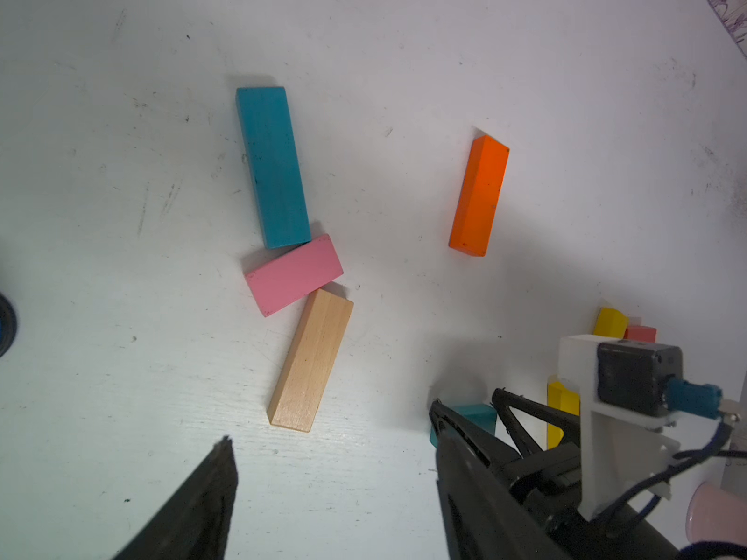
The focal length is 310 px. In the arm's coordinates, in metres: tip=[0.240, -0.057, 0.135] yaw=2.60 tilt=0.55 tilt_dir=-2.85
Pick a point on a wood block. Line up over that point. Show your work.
Wood block: at (310, 359)
Where the gripper would land: (271, 343)
Offset right in the image ≈ 0.024 m
Offset up in the image ≈ -0.009 m
Image right, in the arm's axes = (cos(yaw), sin(yaw)) = (cos(2.60), sin(2.60)) = (-0.857, 0.516)
Image up, in the arm's axes = (-sin(yaw), cos(yaw)) = (-0.516, -0.857)
Move = offset right * image right + offset up * image up = 0.024 * (-0.857, 0.516) + (-0.009) * (-0.516, -0.857) = (-0.016, 0.020) m
New position = tip + move = (0.240, -0.057) + (-0.016, 0.020) = (0.224, -0.037) m
Length of the move = sqrt((-0.016)^2 + 0.020^2) = 0.026 m
Lined up to begin with (within 0.02 m)? 0.026 >= 0.02, so no
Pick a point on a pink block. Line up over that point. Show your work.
Pink block: at (294, 273)
Where the gripper would land: (271, 343)
Offset right in the image ≈ 0.014 m
Offset up in the image ≈ 0.045 m
Image right, in the arm's axes = (cos(yaw), sin(yaw)) = (cos(2.60), sin(2.60)) = (-0.857, 0.516)
Image up, in the arm's axes = (-sin(yaw), cos(yaw)) = (-0.516, -0.857)
Move = offset right * image right + offset up * image up = 0.014 * (-0.857, 0.516) + 0.045 * (-0.516, -0.857) = (-0.035, -0.031) m
New position = tip + move = (0.240, -0.057) + (-0.035, -0.031) = (0.205, -0.088) m
Length of the move = sqrt((-0.035)^2 + (-0.031)^2) = 0.047 m
Lined up to begin with (within 0.02 m)? 0.047 >= 0.02, so no
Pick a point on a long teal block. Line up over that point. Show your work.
Long teal block: at (271, 168)
Where the gripper would land: (271, 343)
Offset right in the image ≈ 0.000 m
Offset up in the image ≈ 0.105 m
Image right, in the arm's axes = (cos(yaw), sin(yaw)) = (cos(2.60), sin(2.60)) = (-0.857, 0.516)
Image up, in the arm's axes = (-sin(yaw), cos(yaw)) = (-0.516, -0.857)
Move = offset right * image right + offset up * image up = 0.000 * (-0.857, 0.516) + 0.105 * (-0.516, -0.857) = (-0.054, -0.090) m
New position = tip + move = (0.240, -0.057) + (-0.054, -0.090) = (0.186, -0.147) m
Length of the move = sqrt((-0.054)^2 + (-0.090)^2) = 0.105 m
Lined up to begin with (within 0.02 m)? 0.105 >= 0.02, so no
